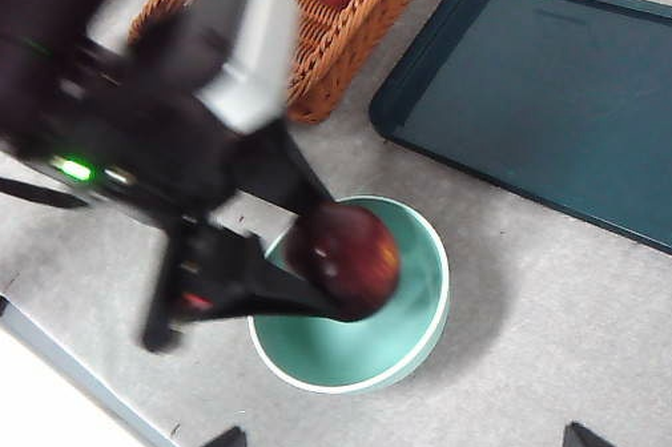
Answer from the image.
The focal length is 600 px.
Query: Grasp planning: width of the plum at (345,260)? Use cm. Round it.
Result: 6 centimeters
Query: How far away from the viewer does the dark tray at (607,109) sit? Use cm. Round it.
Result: 39 centimeters
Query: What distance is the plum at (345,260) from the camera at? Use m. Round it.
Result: 0.28 meters
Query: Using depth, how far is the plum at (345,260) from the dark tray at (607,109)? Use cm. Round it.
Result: 22 centimeters
